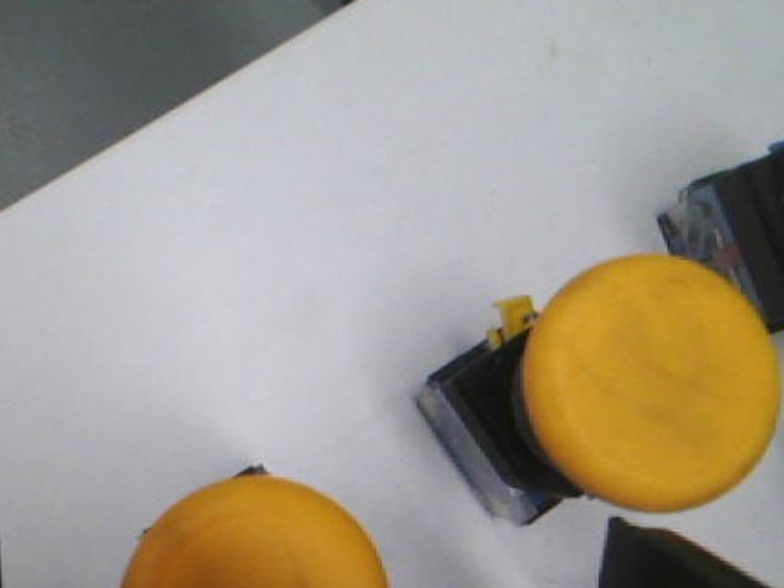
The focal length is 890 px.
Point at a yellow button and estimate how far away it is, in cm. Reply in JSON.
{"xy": [652, 363], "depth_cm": 13.1}
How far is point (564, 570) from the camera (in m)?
0.20
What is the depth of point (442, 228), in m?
0.21
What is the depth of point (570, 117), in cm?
21.7
